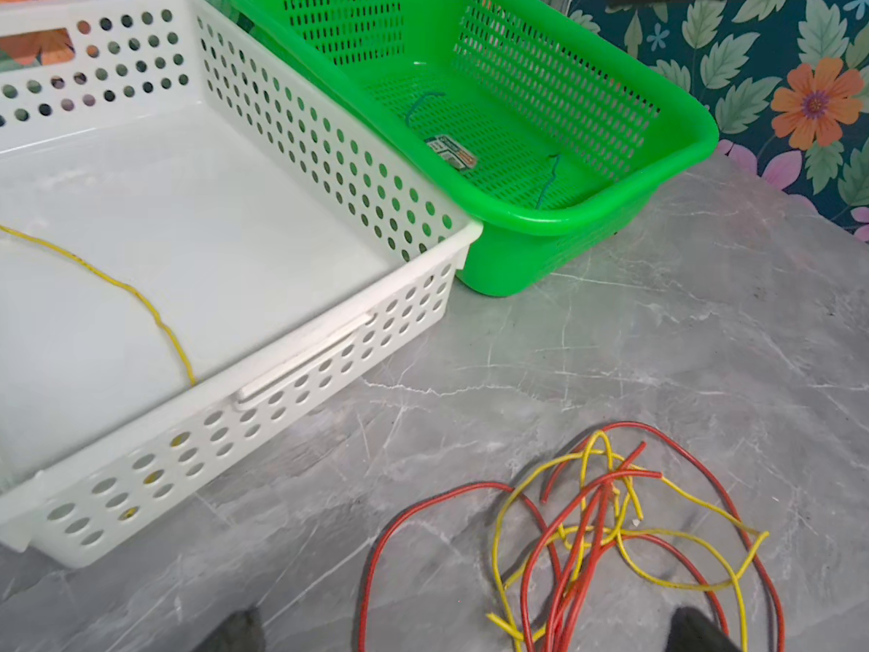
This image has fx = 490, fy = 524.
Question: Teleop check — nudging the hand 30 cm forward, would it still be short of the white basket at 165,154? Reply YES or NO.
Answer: YES

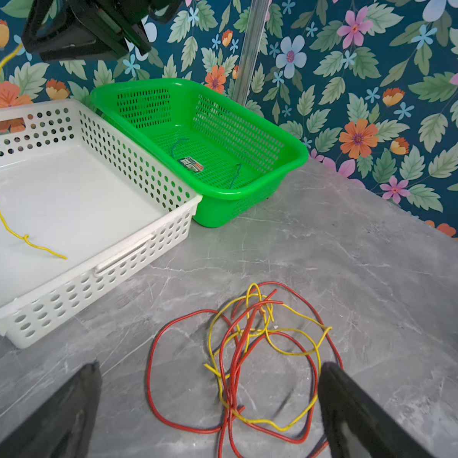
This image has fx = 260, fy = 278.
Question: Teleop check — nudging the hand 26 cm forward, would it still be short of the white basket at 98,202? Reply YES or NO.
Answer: YES

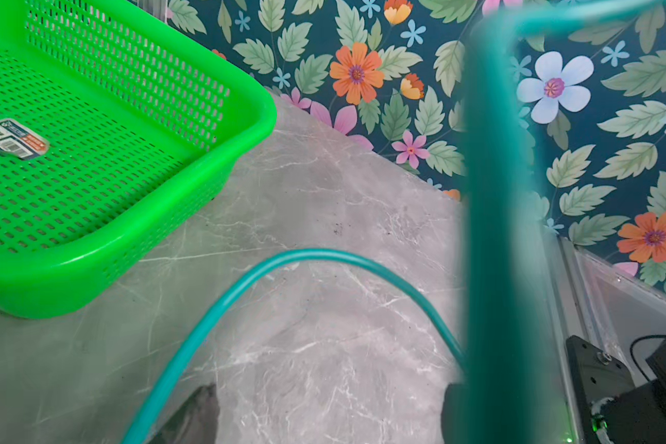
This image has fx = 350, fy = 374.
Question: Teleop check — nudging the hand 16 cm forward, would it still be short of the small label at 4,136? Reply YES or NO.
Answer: YES

